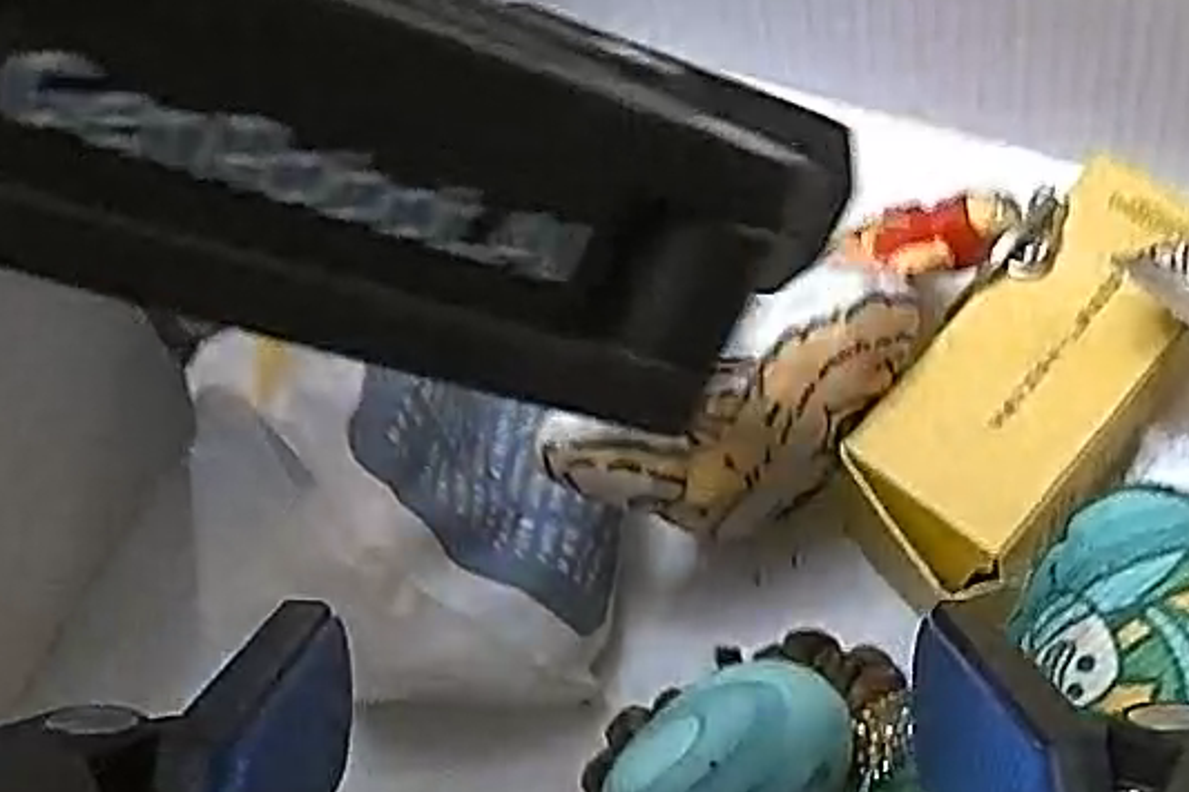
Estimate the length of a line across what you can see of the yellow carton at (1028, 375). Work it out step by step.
Physical size ≈ 3.4 cm
Endpoints: (957, 313), (1123, 458)
Size in the image = √((1123 − 957)² + (458 − 313)²) = 220 px
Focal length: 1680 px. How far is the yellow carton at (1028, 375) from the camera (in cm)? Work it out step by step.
Distance = focal length × physical size ÷ size in the image = 1680 × 3.4 ÷ 220 = 26.0 cm
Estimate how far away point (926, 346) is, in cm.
25.3
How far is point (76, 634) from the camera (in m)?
0.28
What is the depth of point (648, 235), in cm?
9.3
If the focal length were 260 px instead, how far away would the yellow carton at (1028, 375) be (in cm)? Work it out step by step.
Distance = focal length × physical size ÷ size in the image = 260 × 3.4 ÷ 220 = 4.0 cm
